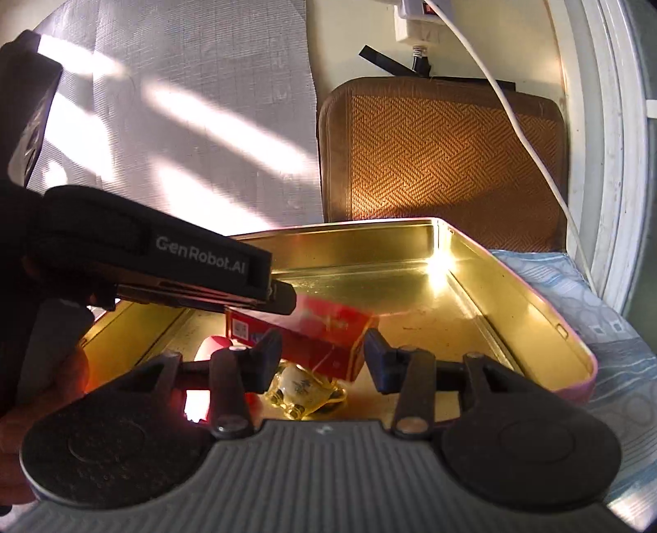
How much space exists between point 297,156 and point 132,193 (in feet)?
0.876

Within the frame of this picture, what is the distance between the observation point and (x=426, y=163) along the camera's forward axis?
34.8cm

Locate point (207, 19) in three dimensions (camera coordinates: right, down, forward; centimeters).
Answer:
(-16.2, -34.3, 30.3)

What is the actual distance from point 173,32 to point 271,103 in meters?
0.203

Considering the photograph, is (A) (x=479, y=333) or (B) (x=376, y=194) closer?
(A) (x=479, y=333)

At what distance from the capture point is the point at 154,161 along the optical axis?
15.13 inches

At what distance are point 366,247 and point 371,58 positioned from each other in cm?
25.0

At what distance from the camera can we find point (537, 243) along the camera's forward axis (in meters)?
0.378

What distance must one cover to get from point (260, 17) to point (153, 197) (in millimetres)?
303

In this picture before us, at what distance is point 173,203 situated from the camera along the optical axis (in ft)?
1.342

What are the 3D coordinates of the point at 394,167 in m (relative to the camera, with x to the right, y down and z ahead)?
(0.087, -0.119, 0.354)

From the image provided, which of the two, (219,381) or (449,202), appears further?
(449,202)

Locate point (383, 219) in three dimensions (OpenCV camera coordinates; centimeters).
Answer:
(7.8, -5.8, 38.7)

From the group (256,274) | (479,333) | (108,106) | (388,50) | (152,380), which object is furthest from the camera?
(108,106)

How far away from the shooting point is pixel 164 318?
27.6cm

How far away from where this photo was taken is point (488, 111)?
0.314 metres

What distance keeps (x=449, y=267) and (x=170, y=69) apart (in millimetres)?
465

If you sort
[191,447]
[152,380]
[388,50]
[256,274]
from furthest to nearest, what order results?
1. [388,50]
2. [256,274]
3. [152,380]
4. [191,447]

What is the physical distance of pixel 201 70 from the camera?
0.334 m

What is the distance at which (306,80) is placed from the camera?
0.335 meters

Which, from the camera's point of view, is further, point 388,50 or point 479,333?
point 388,50

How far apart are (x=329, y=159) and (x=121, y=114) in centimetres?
33.4

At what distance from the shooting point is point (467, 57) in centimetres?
31.1
